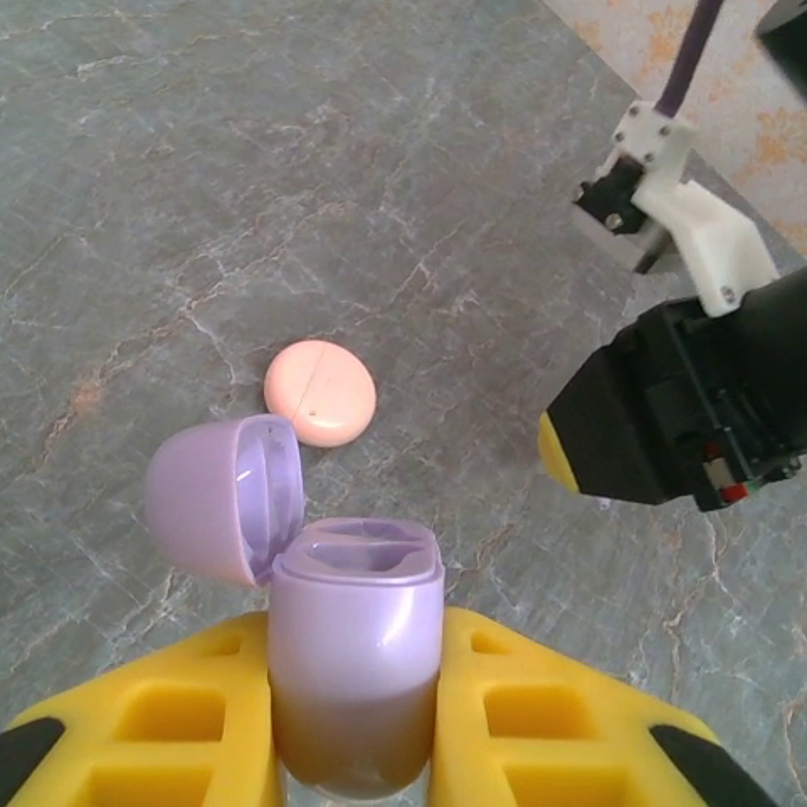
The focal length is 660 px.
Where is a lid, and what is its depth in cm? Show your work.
Location: (224, 488)
Endpoints: (224, 422), (224, 579)
Size in the image = 579 - 422 = 157 px
Actual size: about 1.8 cm
Distance from the camera = focal length * actual size / size in the image = 660 * 1.8 / 157 = 7.6 cm
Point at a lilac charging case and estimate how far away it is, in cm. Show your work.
Location: (355, 622)
Endpoints: (229, 422), (424, 763)
Size in the image = sqrt((424 - 229)^2 + (763 - 422)^2) = 393 px
Actual size: about 4.3 cm
Distance from the camera = focal length * actual size / size in the image = 660 * 4.3 / 393 = 7.2 cm
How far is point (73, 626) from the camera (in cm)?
22.1
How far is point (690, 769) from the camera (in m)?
0.054
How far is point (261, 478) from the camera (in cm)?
8.5
